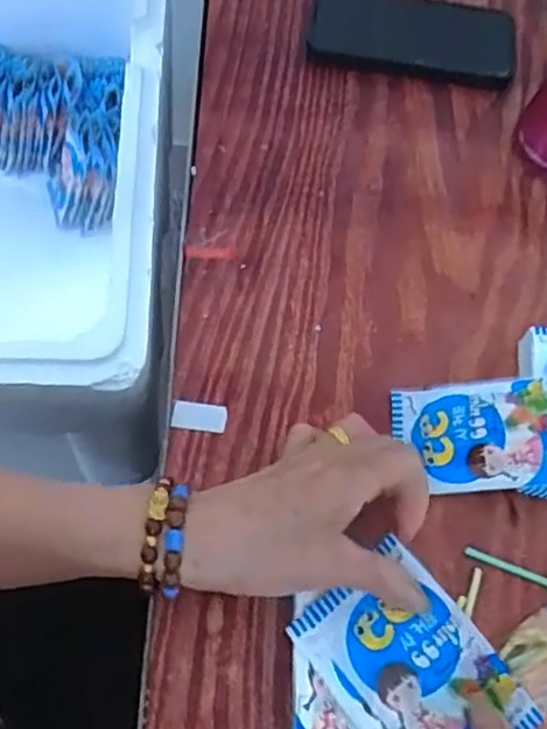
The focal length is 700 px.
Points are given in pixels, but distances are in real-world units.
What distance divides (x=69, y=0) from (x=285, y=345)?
1.335 ft

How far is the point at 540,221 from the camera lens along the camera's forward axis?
0.515 metres

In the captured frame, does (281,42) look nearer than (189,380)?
No

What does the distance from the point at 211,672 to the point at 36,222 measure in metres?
0.513

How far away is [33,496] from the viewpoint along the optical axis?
0.312 metres

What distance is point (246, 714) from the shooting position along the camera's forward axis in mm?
358

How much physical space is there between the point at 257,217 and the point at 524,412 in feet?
0.734

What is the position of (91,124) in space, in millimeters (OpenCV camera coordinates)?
(-171, -225, 649)

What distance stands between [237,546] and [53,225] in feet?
1.633

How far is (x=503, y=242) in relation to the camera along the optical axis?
0.505m

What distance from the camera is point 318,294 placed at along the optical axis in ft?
1.551

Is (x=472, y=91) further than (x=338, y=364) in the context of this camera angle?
Yes

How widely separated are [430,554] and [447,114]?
343mm

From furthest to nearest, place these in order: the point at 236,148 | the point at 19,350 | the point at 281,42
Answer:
the point at 281,42 → the point at 236,148 → the point at 19,350

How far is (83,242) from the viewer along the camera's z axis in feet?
2.309

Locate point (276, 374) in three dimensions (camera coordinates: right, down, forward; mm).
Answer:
(2, 7, 444)

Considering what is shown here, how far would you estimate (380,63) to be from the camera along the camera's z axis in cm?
56.3

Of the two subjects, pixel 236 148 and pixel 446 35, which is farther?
pixel 446 35

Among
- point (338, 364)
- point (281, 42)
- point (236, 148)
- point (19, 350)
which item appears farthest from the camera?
point (281, 42)

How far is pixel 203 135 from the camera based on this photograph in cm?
52.4

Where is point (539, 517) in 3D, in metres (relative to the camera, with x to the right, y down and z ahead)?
(0.158, 0.091, 0.419)

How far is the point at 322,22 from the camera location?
57.1 centimetres

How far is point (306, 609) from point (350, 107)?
1.242ft
